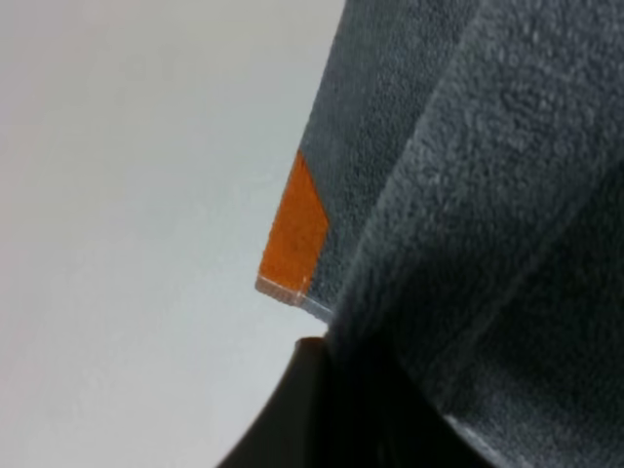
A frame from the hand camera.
Query: Report the depth value at the spot at pixel column 487, row 240. (in cm) Digits only.
Result: 12
Query: Distance of the spot at pixel column 568, row 291 from the lens in cm? Digits only.
Result: 12
Query: Looking at this photo, what's the depth of the spot at pixel column 4, row 445 in cm? Digits only.
Result: 31
Query: Compare the depth of the spot at pixel column 467, row 247 and the spot at pixel column 200, row 135. Which is farther?
Result: spot at pixel column 200, row 135
Query: Could you estimate how far the spot at pixel column 213, row 188 is from the camera in cm? Digits only.
Result: 26
Query: Tell me the distance between the camera and the spot at pixel column 121, row 195. (in cm) Digits only.
Result: 28
Query: What's the as-the-crow-flies distance from the spot at pixel column 4, row 445 to the spot at pixel column 121, row 195 in cm? Digits only.
Result: 15
Query: What is the distance between the spot at pixel column 213, row 188 and the spot at pixel column 487, row 240, measured point to point in cm? Digits only.
Result: 16
